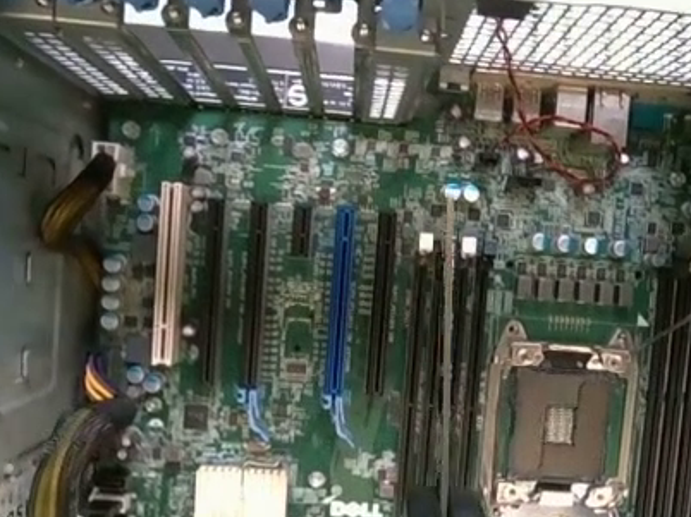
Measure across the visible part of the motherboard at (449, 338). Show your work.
Physical size ≈ 28.9 cm
Edges: (98, 338), (674, 338)
Size in the image = 674 - 98 = 576 px
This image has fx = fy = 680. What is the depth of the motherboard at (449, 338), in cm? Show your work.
Distance from the camera = focal length · physical size / size in the image = 680 · 28.9 / 576 = 34.1 cm
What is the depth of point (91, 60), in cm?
25.7
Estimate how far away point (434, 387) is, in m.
0.34
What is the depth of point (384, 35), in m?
0.22
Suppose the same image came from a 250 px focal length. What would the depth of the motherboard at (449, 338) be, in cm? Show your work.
Distance from the camera = focal length · physical size / size in the image = 250 · 28.9 / 576 = 12.5 cm
